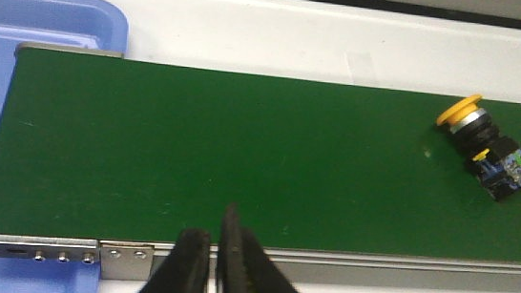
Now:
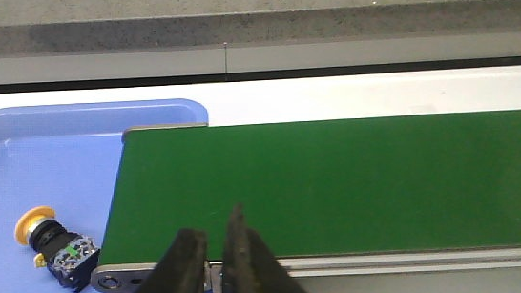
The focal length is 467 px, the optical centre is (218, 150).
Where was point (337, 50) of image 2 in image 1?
out of view
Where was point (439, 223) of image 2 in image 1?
[345, 223]
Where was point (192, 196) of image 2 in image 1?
[93, 152]
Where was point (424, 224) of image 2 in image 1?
[330, 222]
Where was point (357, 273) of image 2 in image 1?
hidden
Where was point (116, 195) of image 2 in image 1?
[1, 138]
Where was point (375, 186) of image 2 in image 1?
[293, 169]
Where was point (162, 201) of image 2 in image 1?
[57, 155]
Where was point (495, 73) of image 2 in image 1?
[437, 27]
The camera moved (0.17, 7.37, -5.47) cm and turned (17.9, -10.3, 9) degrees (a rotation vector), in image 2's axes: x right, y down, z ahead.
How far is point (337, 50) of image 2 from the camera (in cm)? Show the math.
Match in image 1: out of view, so can't triangulate
Depth ≈ 58.1 cm
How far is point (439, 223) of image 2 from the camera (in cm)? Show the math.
Match in image 1: (345, 223)
Lens distortion: small
With the camera's turn undone = (345, 223) rotated by (-17.9, 10.3, -9) degrees = (485, 365)
Disparity in y = 365 - 223 = 142 px
Pixels from centre = 365 - 150 = 215 px
Depth = (focal length · move down - pixels from centre · move ahead) / disparity = (467 · 7.37 - 215 · (-5.47)) / 142 = (3441.79 - (-1176.05)) / 142 = 4617.84 / 142 = 32.5 cm
